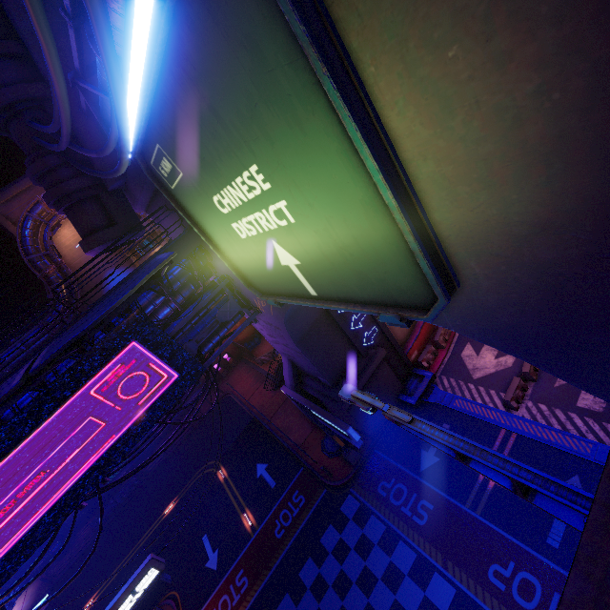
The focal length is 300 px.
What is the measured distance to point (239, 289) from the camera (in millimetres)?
14859

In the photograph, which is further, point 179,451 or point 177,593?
point 179,451

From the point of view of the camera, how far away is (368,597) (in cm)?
1345

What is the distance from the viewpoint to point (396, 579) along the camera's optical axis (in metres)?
13.3

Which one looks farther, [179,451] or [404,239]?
[179,451]

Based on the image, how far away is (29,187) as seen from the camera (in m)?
33.8

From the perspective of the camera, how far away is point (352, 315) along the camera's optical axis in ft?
58.0

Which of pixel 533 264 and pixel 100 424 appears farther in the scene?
pixel 100 424

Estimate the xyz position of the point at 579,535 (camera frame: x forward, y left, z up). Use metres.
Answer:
(11.13, -10.04, -8.40)

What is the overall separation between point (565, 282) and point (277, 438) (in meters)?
23.5

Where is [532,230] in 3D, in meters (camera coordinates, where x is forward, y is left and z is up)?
(3.67, -2.73, 0.90)

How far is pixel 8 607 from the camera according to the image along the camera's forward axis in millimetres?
27797

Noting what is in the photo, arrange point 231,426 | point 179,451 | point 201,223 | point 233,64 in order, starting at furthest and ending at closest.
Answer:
point 179,451
point 231,426
point 201,223
point 233,64

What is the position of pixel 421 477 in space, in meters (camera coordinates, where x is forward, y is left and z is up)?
(15.76, -6.03, -8.89)

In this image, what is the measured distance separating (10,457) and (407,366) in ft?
63.7

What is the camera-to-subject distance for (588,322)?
13.4ft

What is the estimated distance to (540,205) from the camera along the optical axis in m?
3.41

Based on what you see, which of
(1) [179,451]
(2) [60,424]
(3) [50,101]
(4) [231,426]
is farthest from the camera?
(1) [179,451]

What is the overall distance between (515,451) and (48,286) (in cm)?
3909

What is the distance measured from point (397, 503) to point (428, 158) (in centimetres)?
1698

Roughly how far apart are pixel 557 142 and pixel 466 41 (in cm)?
127

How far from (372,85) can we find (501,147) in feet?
5.41

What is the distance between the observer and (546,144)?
2.97m
